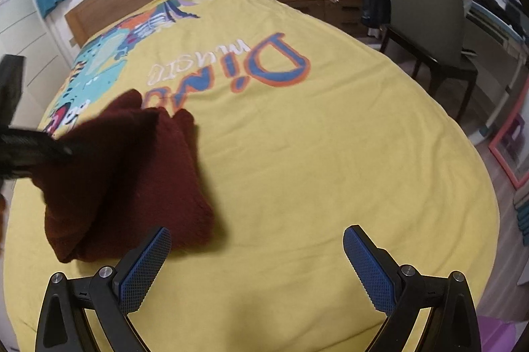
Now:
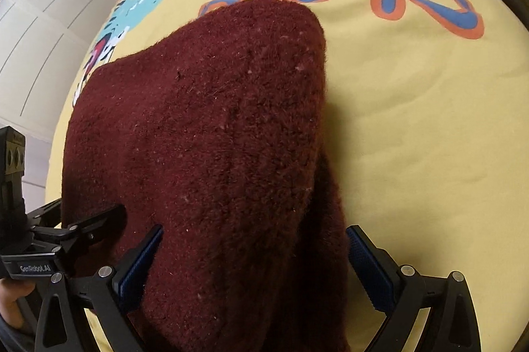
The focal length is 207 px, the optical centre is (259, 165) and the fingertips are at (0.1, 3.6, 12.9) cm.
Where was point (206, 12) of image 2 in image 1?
[148, 97]
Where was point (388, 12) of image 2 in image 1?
[239, 88]
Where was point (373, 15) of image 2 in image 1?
[231, 92]
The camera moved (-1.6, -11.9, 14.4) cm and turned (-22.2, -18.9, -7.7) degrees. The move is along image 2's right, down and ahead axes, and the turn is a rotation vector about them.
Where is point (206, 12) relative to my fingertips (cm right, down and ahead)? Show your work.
Match in image 1: (148, 97)
Lens distortion: too large to triangulate
Depth: about 21.1 cm
Right of the camera: about -7.0 cm
Down from the camera: about -20.3 cm
Offset = (right, down, depth) - fingertips = (-7.0, -20.3, 21.1) - (0.1, 3.6, 12.9) = (-7.1, -23.9, 8.2) cm
Between the fingers? no
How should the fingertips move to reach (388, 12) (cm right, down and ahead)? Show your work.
Match in image 1: (239, 88)
Lens distortion: too large to triangulate
Depth: about 11.0 cm
Right of the camera: about 10.8 cm
Down from the camera: about -12.8 cm
Offset = (right, down, depth) - fingertips = (10.8, -12.8, 11.0) - (0.1, 3.6, 12.9) = (10.7, -16.4, -1.9) cm
Between the fingers? no
